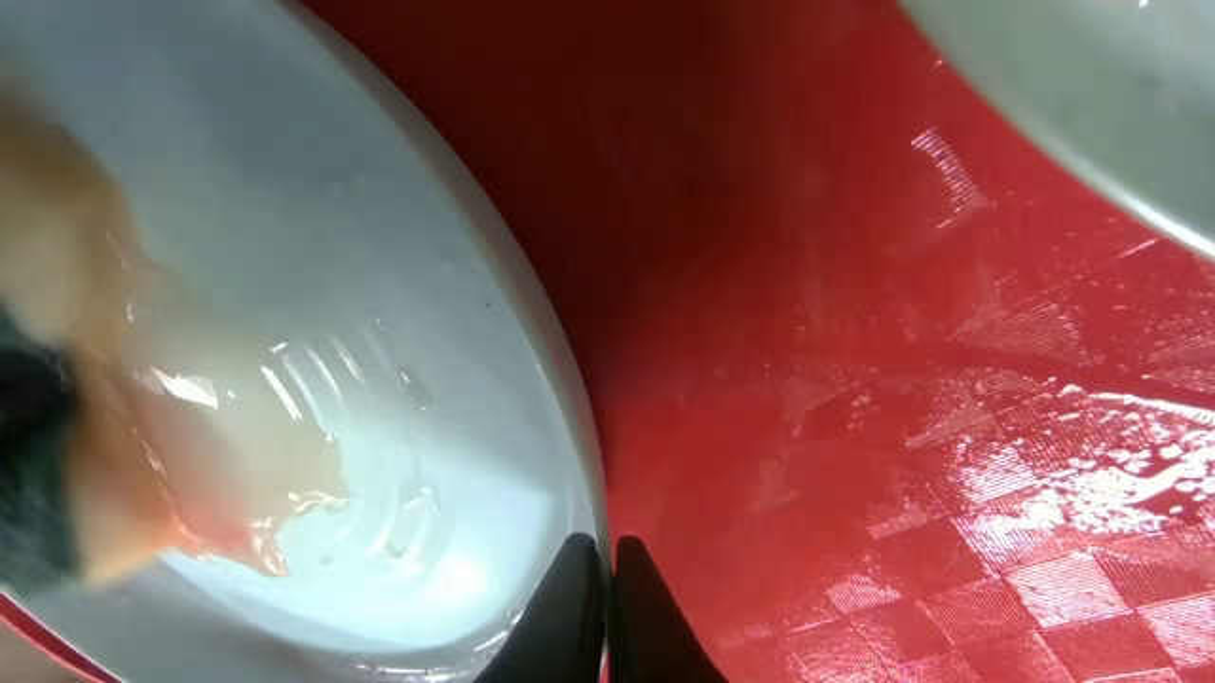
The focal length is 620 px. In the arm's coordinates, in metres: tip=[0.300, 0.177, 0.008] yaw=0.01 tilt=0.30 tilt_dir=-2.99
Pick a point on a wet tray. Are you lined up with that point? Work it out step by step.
Wet tray: at (855, 382)
Spot straight below the gripper: (629, 494)
Gap right in the image ~ 0.032 m
Gap up in the image ~ 0.030 m
Image right, in the arm's axes = (cos(yaw), sin(yaw)) = (cos(0.01), sin(0.01)) = (1.000, 0.010)
Image up, in the arm's axes = (-sin(yaw), cos(yaw)) = (-0.010, 1.000)
Move = gap right * image right + gap up * image up = 0.032 * (1.000, 0.010) + 0.030 * (-0.010, 1.000) = (0.032, 0.030) m
Goal = tip + move = (0.300, 0.177) + (0.032, 0.030) = (0.332, 0.207) m
Distance to move = sqrt(0.032**2 + 0.030**2) = 0.044 m
Lined up (within 0.02 m)? 0.044 >= 0.02, so no
